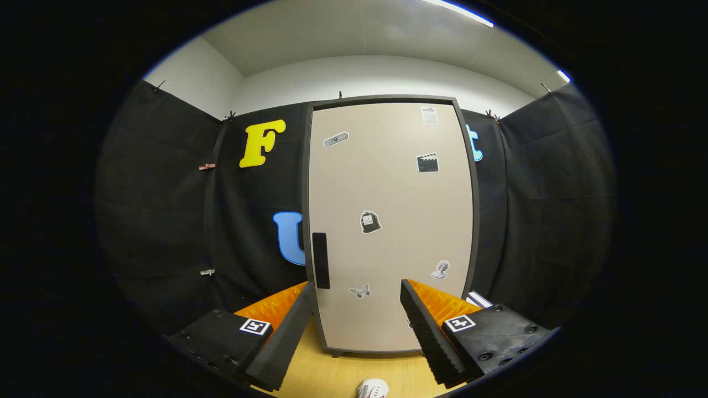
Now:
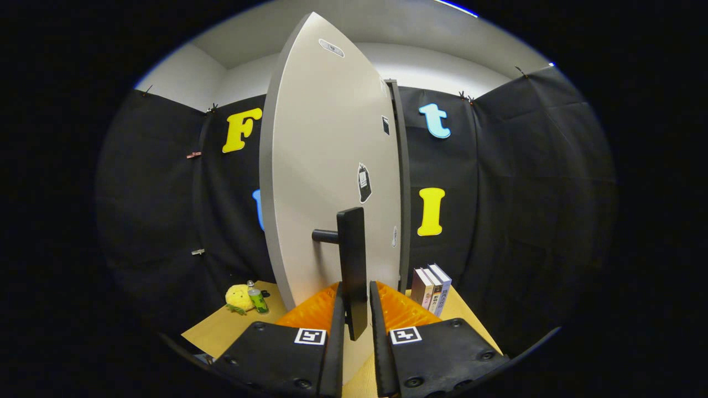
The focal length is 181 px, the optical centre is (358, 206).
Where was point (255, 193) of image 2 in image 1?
[278, 216]
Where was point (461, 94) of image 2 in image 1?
[488, 113]
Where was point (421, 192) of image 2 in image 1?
hidden
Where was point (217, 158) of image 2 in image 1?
[232, 173]
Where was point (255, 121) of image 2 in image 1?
[278, 135]
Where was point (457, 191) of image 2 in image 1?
[487, 216]
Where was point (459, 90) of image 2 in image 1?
[485, 108]
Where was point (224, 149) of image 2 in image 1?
[242, 163]
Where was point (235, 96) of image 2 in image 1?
[254, 105]
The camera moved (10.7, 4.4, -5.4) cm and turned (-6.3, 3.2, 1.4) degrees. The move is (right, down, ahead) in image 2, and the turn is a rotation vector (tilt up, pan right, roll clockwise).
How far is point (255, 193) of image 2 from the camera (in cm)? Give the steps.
In image 1: (278, 216)
Lens distortion: too large to triangulate
Depth by eye ≈ 83.2 cm
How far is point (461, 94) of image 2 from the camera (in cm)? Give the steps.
In image 1: (488, 113)
Lens distortion: too large to triangulate
Depth by eye ≈ 85.7 cm
